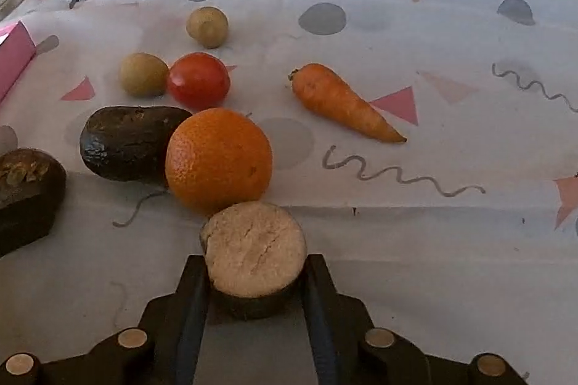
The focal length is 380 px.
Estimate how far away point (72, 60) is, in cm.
24.0
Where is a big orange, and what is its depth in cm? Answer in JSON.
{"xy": [218, 159], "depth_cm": 12.5}
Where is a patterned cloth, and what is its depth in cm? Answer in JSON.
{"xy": [540, 259], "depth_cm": 10.6}
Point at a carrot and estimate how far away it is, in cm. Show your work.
Location: (343, 103)
Opposite edges: (296, 68), (376, 140)
Apparent size = √((376 − 296)² + (140 − 68)²) = 108 px
Actual size ≈ 4.9 cm
Depth = focal length × actual size ÷ apparent size = 380 × 4.9 ÷ 108 = 17.2 cm
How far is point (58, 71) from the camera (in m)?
0.23
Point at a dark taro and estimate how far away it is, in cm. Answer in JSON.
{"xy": [130, 142], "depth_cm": 14.5}
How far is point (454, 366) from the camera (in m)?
0.07
